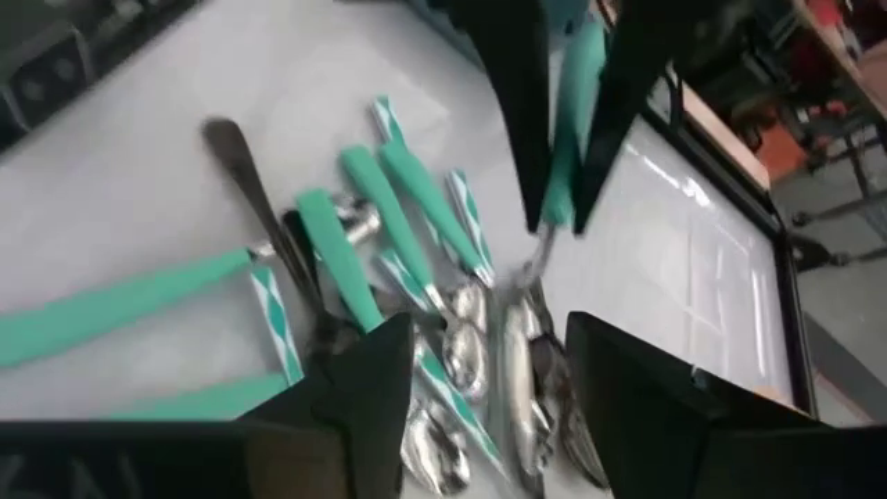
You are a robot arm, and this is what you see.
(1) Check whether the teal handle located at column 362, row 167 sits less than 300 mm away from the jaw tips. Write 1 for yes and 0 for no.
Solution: 1
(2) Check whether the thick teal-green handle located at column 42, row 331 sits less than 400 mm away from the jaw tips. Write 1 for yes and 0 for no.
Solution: 1
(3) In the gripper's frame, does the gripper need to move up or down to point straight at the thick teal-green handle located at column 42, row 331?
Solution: down
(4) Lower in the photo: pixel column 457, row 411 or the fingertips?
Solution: pixel column 457, row 411
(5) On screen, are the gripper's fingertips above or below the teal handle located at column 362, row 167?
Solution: below
